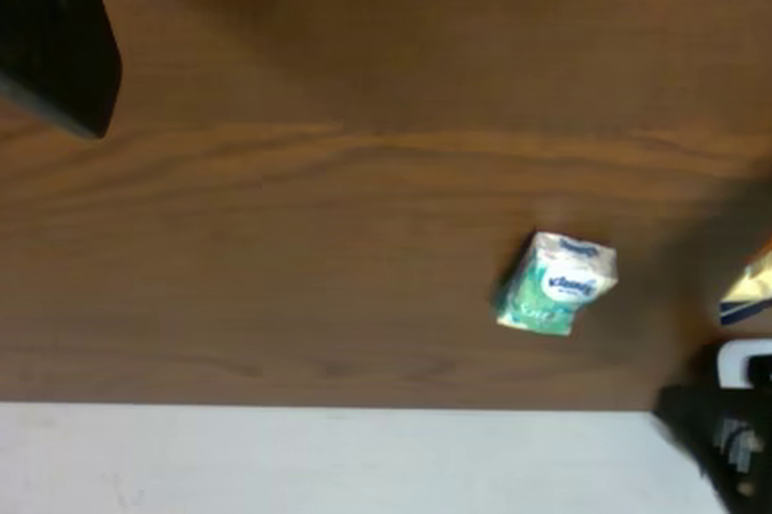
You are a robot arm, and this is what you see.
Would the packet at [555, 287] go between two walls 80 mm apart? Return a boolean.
true
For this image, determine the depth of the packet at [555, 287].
369 mm
